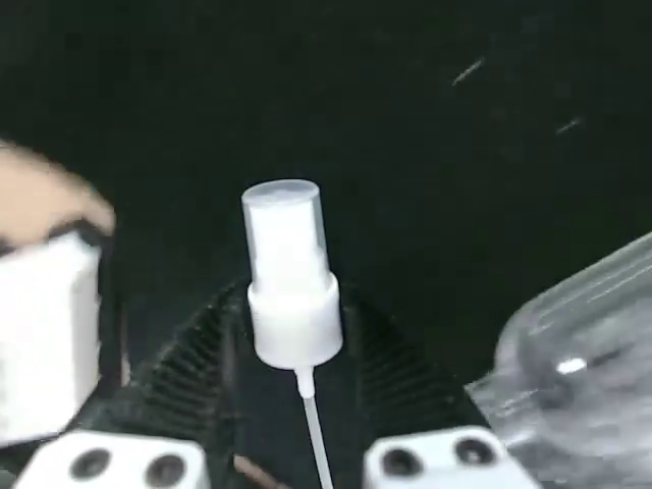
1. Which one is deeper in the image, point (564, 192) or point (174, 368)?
point (564, 192)
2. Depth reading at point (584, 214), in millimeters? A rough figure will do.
121 millimetres
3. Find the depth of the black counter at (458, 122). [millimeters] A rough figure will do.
113 millimetres
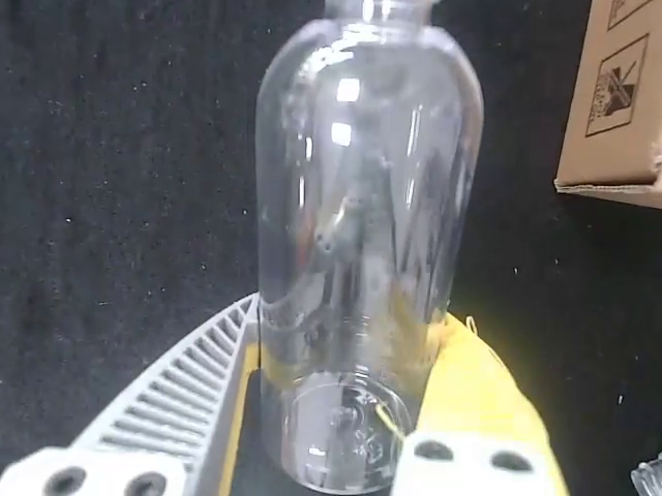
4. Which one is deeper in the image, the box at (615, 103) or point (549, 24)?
point (549, 24)
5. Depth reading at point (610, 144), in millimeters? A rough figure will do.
130 millimetres
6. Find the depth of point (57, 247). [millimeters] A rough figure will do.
167 millimetres
